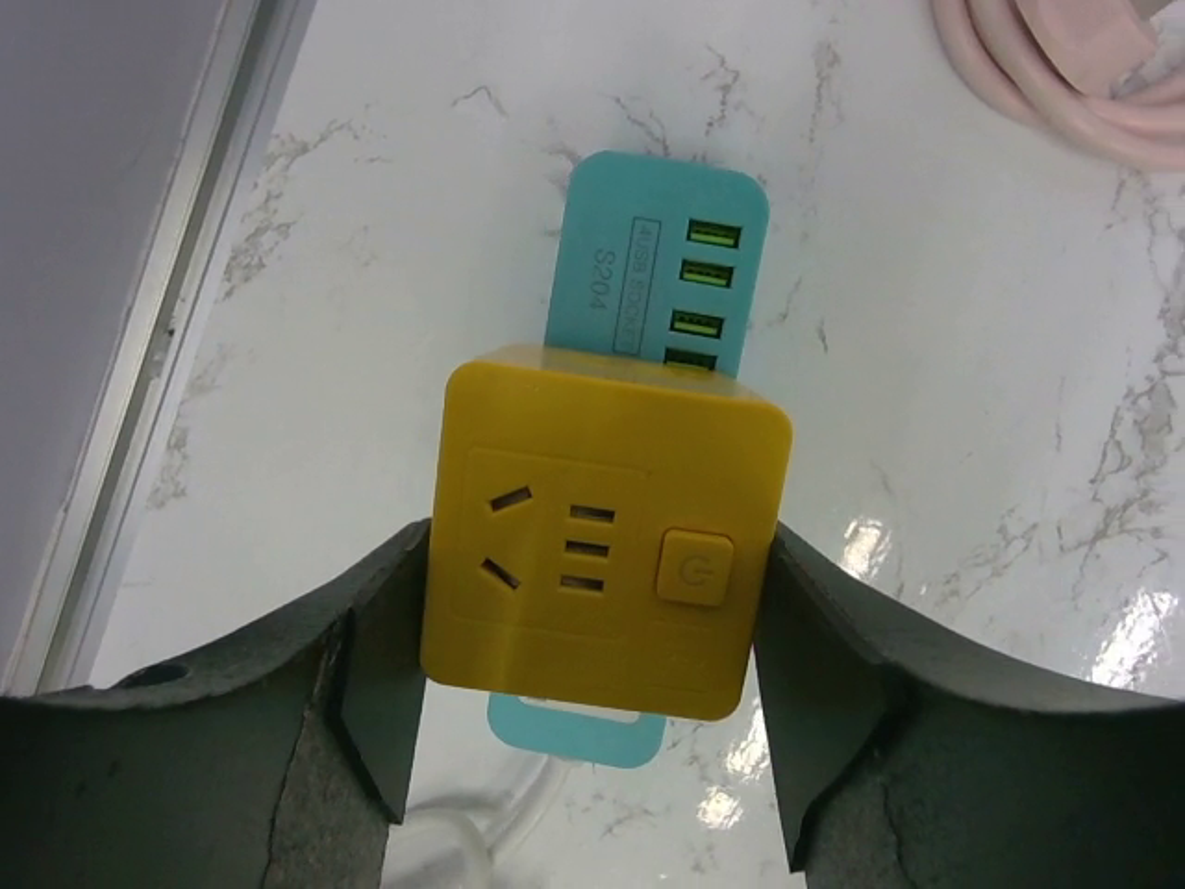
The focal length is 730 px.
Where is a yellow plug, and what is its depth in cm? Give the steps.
Pixel: (611, 486)
Edge pixels: (436, 507), (768, 554)
Apparent span = √((768 − 436)² + (554 − 507)²) = 335 px
Actual span ≈ 5.7 cm
Distance = focal length × actual span ÷ apparent span = 730 × 5.7 ÷ 335 = 12.4 cm
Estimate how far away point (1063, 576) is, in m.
0.212
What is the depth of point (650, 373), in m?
0.146
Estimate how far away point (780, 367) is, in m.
0.208
